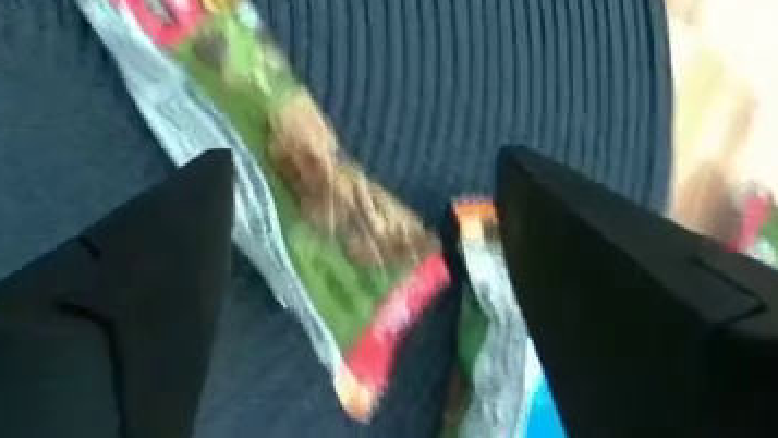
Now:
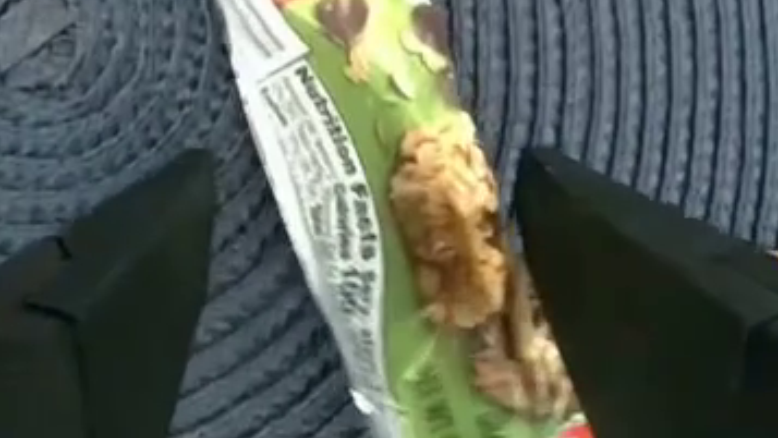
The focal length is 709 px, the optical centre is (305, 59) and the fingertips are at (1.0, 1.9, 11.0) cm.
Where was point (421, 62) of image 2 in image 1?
[267, 67]
